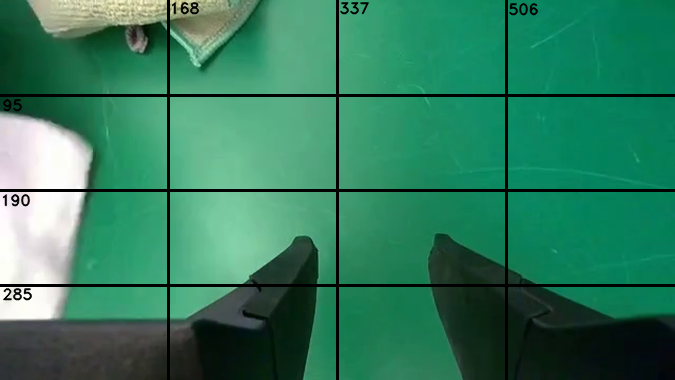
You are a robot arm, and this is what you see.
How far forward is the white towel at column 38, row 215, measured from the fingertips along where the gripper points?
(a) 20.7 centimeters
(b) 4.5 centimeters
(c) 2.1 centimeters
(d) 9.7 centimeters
b

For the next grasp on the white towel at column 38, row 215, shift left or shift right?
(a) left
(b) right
a

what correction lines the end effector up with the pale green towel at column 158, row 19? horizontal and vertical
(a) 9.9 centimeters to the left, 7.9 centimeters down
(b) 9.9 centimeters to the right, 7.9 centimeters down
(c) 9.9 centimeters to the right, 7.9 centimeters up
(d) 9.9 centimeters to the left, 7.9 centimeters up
d

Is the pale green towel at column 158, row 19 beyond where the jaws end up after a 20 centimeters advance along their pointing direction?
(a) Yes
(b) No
b

